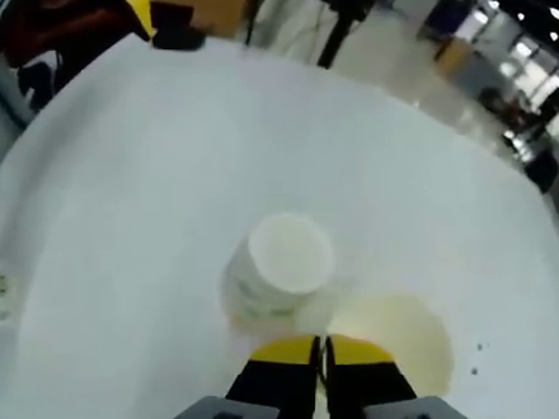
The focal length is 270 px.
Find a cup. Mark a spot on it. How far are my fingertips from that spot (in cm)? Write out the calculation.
Where the fingertips would meet: at (341, 326), depth ≈ 12.8 cm
Cup: at (283, 262), depth ≈ 13.9 cm
Ahead = object depth − fingertip depth = 13.9 − 12.8 = 1.1 cm
Right of the fingertips ≈ -3.0 cm
Down from the fingertips ≈ -3.1 cm
Straight-line distance = √(ahead² + right² + down²) = √(1.1² + (-3.0)² + (-3.1)²) = 4.5 cm
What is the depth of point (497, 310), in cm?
30.9
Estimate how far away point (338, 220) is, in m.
0.279
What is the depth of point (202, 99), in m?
0.298
